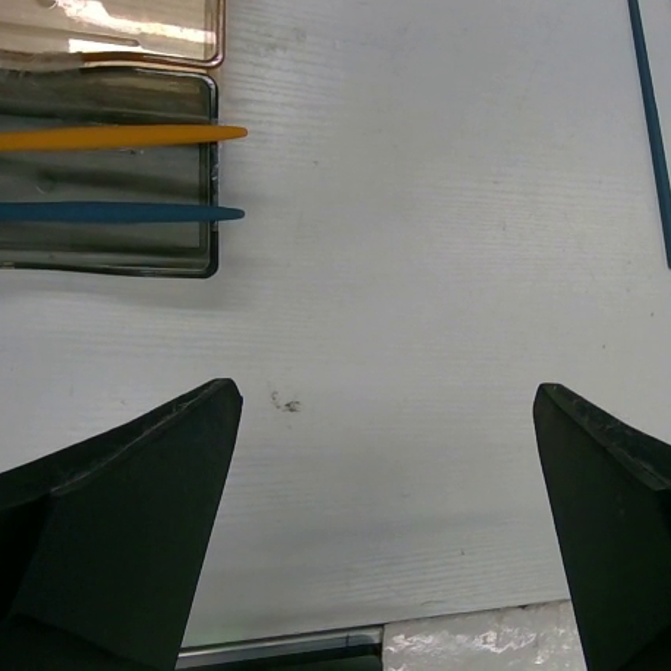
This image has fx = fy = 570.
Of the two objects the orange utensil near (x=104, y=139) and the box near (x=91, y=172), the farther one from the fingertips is the box.
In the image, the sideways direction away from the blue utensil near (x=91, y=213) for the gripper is right.
